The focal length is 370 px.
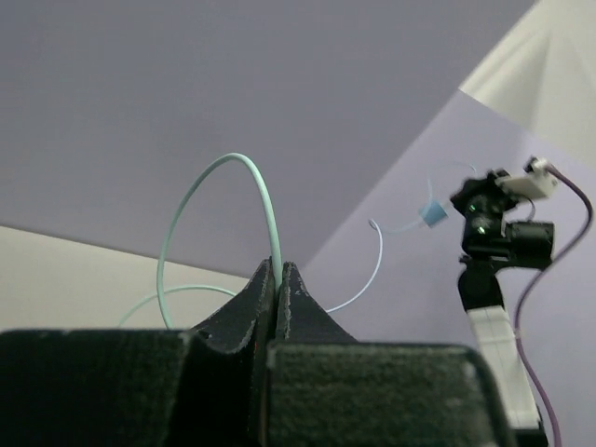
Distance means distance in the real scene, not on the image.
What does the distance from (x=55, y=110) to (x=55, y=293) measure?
36.5cm

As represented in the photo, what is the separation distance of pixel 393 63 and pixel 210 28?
47.1 cm

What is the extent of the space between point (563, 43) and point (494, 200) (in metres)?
0.80

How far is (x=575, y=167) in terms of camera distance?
85.1cm

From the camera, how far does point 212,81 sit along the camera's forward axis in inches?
30.42

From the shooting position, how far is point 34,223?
0.81 metres

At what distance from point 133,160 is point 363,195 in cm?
72.2

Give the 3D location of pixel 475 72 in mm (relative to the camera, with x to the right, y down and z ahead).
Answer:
(556, -478, 1122)

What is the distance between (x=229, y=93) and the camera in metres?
0.81

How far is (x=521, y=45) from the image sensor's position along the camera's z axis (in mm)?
1117

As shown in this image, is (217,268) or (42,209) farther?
(217,268)

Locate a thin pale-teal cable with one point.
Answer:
[233,156]

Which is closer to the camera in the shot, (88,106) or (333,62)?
(88,106)

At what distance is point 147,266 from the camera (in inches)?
38.43

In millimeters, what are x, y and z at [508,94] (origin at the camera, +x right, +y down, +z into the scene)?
(649, -402, 1103)

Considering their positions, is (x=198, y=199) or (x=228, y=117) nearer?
(x=228, y=117)

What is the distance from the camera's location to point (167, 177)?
2.865 ft

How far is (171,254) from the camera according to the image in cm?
103.7
